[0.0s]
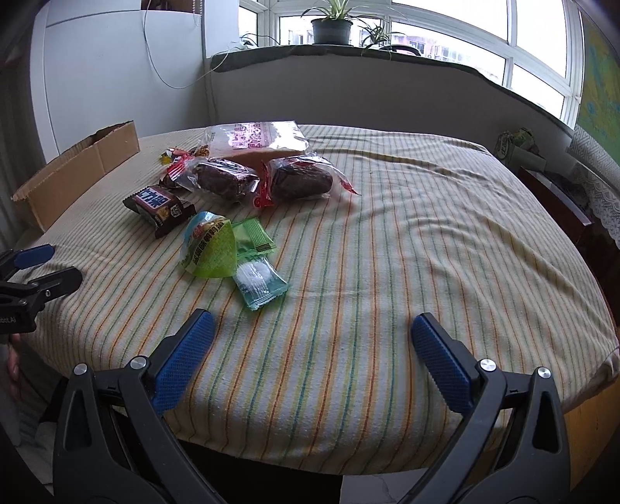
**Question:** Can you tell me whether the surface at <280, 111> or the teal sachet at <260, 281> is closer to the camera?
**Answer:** The teal sachet at <260, 281> is in front.

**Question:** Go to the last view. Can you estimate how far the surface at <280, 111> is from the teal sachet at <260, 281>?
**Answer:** Estimated: 76.8 cm.

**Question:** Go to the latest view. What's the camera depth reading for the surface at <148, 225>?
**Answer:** Depth: 16.5 cm.

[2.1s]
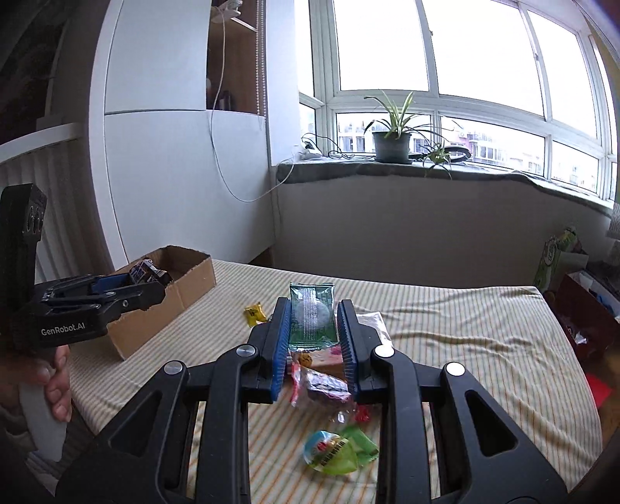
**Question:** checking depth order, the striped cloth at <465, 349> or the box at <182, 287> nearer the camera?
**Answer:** The striped cloth is the nearer one.

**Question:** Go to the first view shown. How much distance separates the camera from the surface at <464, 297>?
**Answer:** It's roughly 11.6 cm from the lens.

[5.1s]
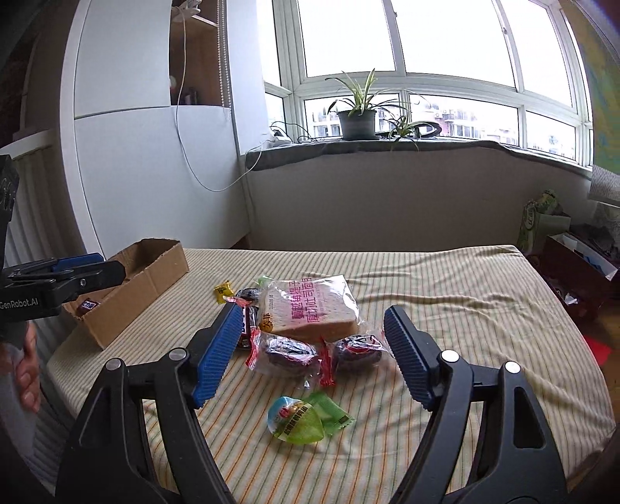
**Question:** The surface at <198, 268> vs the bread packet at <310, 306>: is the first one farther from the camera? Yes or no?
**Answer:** yes

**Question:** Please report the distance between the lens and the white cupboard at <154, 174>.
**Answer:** Around 49.6 cm.

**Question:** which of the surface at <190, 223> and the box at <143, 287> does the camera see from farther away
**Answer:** The surface at <190, 223>, I'd say.

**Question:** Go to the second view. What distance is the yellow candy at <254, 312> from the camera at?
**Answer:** Around 35.0 cm.

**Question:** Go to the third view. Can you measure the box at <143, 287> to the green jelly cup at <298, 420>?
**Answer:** My estimate is 31.8 cm.

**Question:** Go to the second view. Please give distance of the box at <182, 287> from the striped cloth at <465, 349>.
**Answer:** Straight line: 43.7 cm.

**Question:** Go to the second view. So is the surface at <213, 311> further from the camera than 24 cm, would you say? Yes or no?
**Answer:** yes

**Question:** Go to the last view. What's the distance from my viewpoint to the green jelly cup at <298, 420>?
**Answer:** 14.7 cm, roughly.

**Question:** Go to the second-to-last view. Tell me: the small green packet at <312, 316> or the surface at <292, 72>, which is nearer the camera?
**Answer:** The nearer one is the small green packet at <312, 316>.

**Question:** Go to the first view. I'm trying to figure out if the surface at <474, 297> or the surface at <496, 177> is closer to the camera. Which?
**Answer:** The surface at <474, 297>, I think.

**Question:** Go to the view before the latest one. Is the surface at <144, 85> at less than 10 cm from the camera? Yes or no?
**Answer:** no

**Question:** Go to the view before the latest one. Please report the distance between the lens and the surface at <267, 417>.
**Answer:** Roughly 19.3 cm from the viewpoint.

